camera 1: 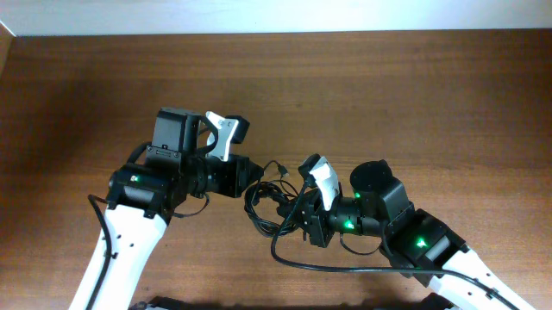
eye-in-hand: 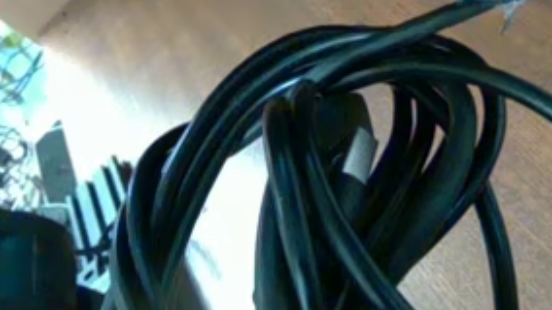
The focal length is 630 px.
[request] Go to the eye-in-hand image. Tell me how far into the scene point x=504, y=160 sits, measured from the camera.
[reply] 35.2 centimetres.
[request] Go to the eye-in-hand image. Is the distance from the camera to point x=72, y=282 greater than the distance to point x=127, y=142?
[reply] No.
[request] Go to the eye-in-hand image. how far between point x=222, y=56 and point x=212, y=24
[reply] 5.2 centimetres.
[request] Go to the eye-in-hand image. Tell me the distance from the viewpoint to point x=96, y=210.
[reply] 53.2 centimetres.
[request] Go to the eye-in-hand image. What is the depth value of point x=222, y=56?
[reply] 56.4 centimetres.
